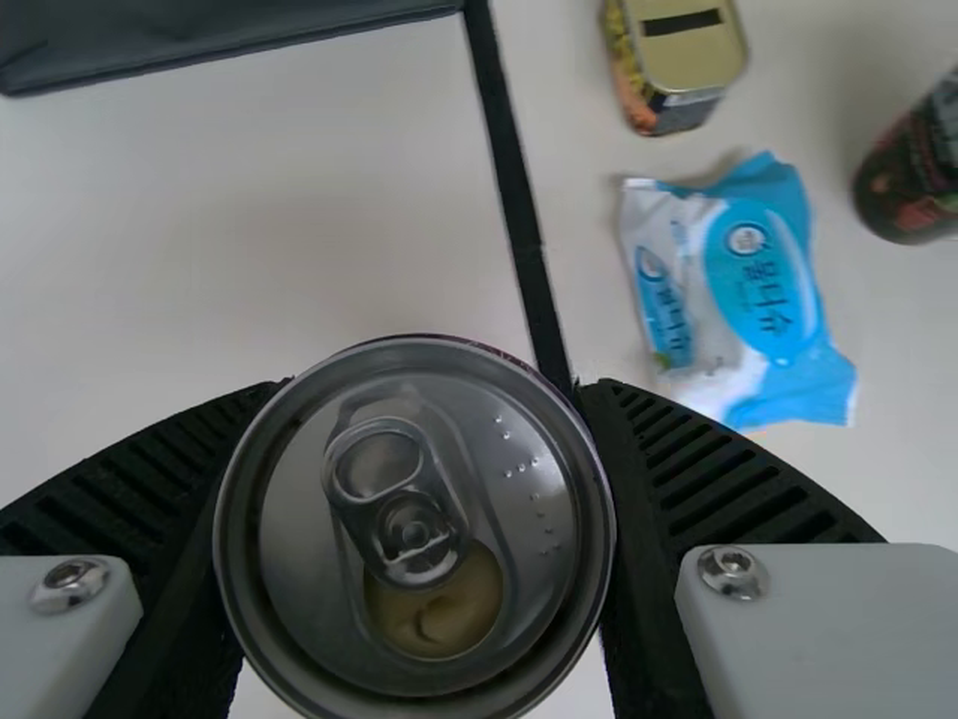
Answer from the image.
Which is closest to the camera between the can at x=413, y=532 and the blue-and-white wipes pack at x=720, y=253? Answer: can
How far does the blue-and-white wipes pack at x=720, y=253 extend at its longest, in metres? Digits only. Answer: 0.121
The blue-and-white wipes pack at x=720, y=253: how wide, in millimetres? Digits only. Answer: 82
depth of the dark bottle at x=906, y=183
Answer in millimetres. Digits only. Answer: 286
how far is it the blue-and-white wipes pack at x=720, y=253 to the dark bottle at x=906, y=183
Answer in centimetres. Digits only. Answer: 10.4
